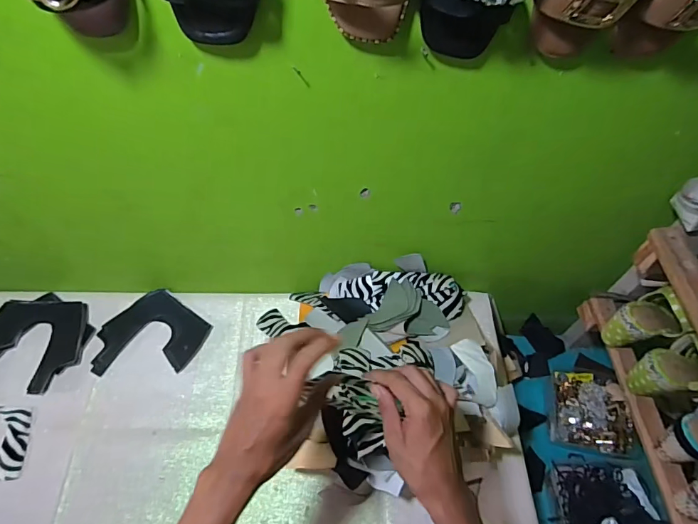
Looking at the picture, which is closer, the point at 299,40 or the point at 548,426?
the point at 299,40

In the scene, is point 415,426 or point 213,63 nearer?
point 415,426

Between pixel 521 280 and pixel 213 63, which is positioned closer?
pixel 213 63

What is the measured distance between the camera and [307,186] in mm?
692

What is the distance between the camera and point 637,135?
594 mm

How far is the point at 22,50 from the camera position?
1.547ft

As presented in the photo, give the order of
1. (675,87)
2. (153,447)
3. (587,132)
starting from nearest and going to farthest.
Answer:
(675,87) < (587,132) < (153,447)

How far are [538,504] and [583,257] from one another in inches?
19.55

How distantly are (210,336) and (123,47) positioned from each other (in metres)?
0.54

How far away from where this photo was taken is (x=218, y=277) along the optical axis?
34.80 inches

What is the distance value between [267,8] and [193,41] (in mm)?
91

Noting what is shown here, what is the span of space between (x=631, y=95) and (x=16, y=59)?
73.8cm

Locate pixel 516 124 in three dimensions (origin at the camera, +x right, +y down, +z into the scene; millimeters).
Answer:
(225, -184, 568)

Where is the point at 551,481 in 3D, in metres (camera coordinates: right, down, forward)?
(0.378, 0.410, 0.791)

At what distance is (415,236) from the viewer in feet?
2.50

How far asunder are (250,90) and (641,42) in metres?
0.43

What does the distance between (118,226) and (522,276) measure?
86.3 centimetres

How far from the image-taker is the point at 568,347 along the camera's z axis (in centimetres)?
100.5

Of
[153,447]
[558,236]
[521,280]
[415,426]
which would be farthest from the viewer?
[521,280]

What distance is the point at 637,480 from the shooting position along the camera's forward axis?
2.591ft

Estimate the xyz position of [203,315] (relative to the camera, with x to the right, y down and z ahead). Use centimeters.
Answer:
(-29.8, 10.9, 87.5)

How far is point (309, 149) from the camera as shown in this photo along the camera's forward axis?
0.63m

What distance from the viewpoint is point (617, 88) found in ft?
1.73
